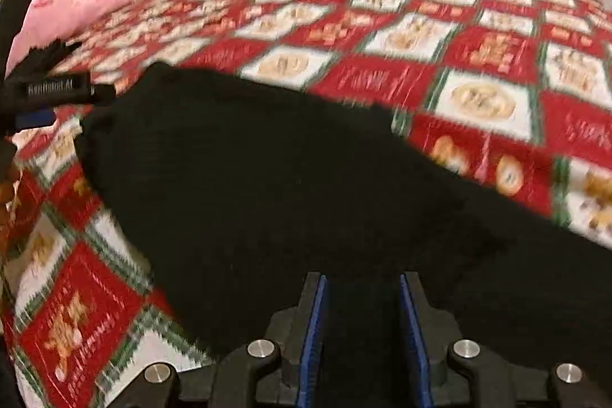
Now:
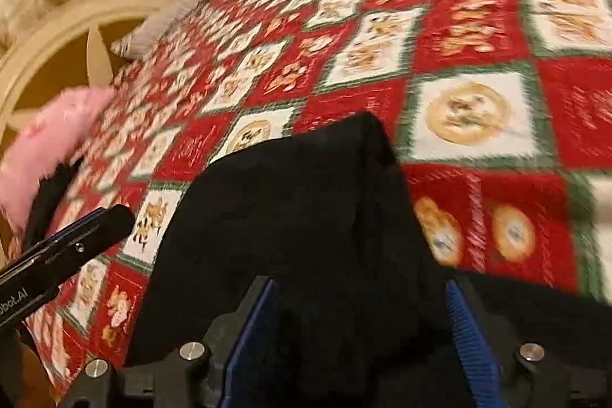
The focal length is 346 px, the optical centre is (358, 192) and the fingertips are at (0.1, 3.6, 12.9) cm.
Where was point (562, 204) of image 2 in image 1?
[547, 168]
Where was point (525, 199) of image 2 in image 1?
[521, 157]
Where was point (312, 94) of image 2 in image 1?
[350, 51]
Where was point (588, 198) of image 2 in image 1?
[566, 170]
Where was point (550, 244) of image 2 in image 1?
[534, 188]
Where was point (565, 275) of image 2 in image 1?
[542, 210]
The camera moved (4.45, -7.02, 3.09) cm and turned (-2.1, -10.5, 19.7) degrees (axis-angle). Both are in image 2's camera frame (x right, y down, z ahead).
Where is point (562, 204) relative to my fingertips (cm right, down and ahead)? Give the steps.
Match in image 1: (547, 168)
Lens distortion: too large to triangulate
Estimated depth ≈ 13.3 cm
Right of the camera ≈ 9.0 cm
Down from the camera ≈ 0.5 cm
Offset = (right, down, depth) - fingertips = (9.0, 0.5, 13.3) - (0.1, 3.6, 12.9) = (8.9, -3.1, 0.4) cm
Would the fingertips close on that exact spot? no
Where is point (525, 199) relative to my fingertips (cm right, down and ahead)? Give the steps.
Match in image 1: (521, 157)
Lens distortion: too large to triangulate
Estimated depth ≈ 14.5 cm
Right of the camera ≈ 7.6 cm
Down from the camera ≈ 0.3 cm
Offset = (right, down, depth) - fingertips = (7.6, 0.3, 14.5) - (0.1, 3.6, 12.9) = (7.5, -3.3, 1.6) cm
Would the fingertips close on that exact spot? no
